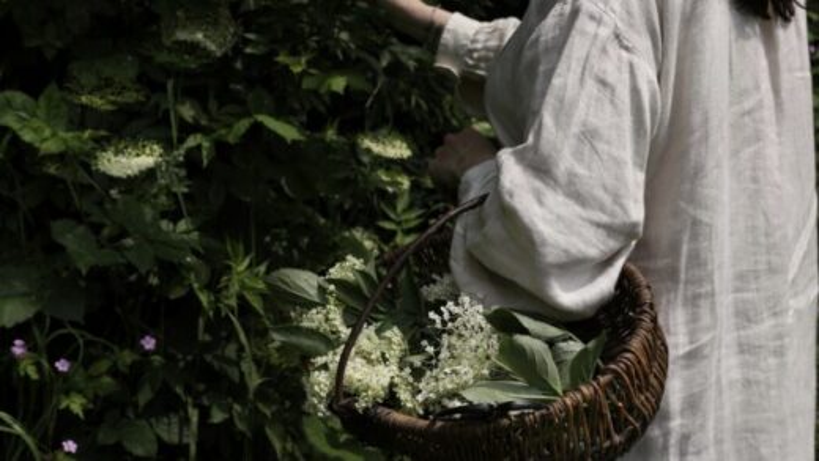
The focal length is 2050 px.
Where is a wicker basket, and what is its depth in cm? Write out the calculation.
Location: (555, 422)
Opposite edges: (340, 419), (665, 372)
Span in pixels = √((665 - 340)² + (419 - 372)²) = 328 px
Actual span ≈ 35.9 cm
Depth = focal length · actual span / span in pixels = 2050 · 35.9 / 328 = 224.4 cm
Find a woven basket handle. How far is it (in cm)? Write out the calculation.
Location: (385, 285)
Opposite edges: (329, 406), (484, 194)
Span in pixels = √((484 - 329)² + (406 - 194)²) = 263 px
Actual span ≈ 29.9 cm
Depth = focal length · actual span / span in pixels = 2050 · 29.9 / 263 = 233.1 cm
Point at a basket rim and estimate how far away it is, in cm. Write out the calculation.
Location: (572, 395)
Opposite edges: (342, 417), (657, 326)
Span in pixels = √((657 - 342)² + (417 - 326)²) = 328 px
Actual span ≈ 36.6 cm
Depth = focal length · actual span / span in pixels = 2050 · 36.6 / 328 = 228.8 cm
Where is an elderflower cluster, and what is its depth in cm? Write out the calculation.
Location: (455, 354)
Opposite edges: (430, 409), (479, 304)
Span in pixels = √((479 - 430)² + (409 - 304)²) = 116 px
Actual span ≈ 13.3 cm
Depth = focal length · actual span / span in pixels = 2050 · 13.3 / 116 = 235.0 cm
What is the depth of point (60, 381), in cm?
319.3
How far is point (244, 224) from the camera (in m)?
3.37
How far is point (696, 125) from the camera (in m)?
2.34
